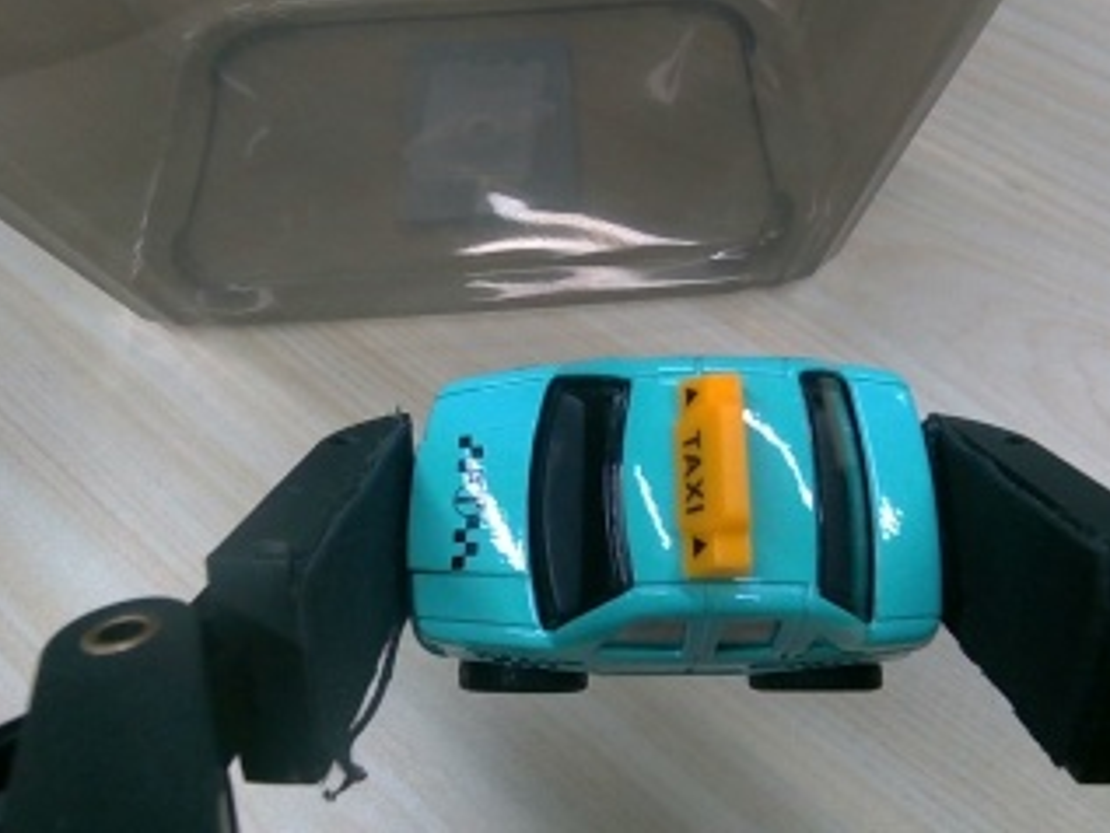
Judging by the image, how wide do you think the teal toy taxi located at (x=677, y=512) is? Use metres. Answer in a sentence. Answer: The breadth of the teal toy taxi located at (x=677, y=512) is about 0.035 metres.
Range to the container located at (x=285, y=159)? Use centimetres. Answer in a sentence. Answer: The range from the camera to the container located at (x=285, y=159) is 22.4 centimetres.
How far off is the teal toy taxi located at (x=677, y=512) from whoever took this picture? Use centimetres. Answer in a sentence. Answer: The camera sees the teal toy taxi located at (x=677, y=512) at a depth of 7.9 centimetres.
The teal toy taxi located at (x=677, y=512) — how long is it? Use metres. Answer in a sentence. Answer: The maximum extent of the teal toy taxi located at (x=677, y=512) is roughly 0.058 metres.
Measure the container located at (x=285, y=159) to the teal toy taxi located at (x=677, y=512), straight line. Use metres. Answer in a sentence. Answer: The real-world distance between the container located at (x=285, y=159) and the teal toy taxi located at (x=677, y=512) is approximately 0.197 metres.
